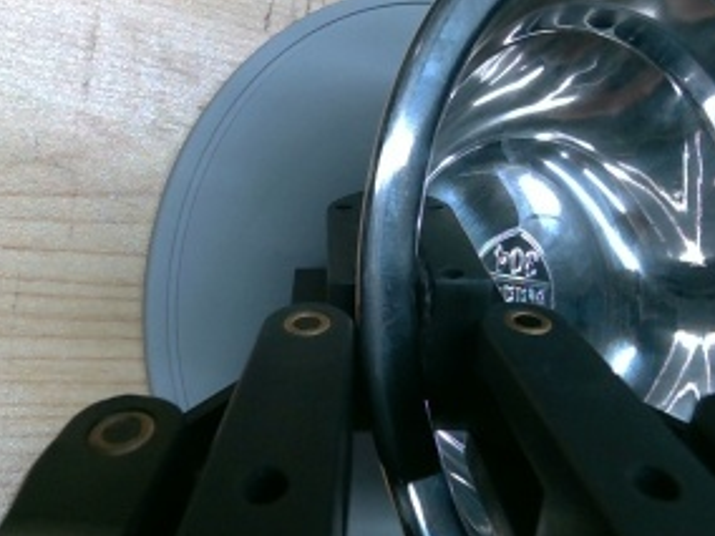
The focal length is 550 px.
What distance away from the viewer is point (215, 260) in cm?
10.8

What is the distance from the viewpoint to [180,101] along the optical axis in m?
0.109

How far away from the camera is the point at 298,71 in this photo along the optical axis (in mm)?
119

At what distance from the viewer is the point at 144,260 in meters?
0.105

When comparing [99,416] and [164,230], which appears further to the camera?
[164,230]

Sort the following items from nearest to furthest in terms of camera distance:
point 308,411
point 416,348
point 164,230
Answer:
1. point 308,411
2. point 416,348
3. point 164,230

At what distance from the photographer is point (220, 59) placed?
0.113 metres

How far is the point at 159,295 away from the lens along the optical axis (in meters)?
0.103

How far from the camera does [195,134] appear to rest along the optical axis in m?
0.108

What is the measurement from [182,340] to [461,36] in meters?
0.073

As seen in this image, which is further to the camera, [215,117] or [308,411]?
[215,117]

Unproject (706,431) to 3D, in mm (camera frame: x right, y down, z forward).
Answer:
(39, 18, 62)

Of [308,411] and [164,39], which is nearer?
[308,411]

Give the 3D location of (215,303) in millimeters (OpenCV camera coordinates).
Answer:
(-28, 7, 107)

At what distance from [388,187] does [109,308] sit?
0.191ft

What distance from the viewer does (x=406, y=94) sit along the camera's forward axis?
0.083m

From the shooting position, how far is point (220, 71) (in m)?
0.113

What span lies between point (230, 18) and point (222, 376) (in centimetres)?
7.4

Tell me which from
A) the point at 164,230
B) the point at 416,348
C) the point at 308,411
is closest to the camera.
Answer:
the point at 308,411

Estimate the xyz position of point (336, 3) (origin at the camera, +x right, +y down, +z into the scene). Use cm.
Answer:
(-0.5, -6.1, 12.4)

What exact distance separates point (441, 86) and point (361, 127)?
0.043 m
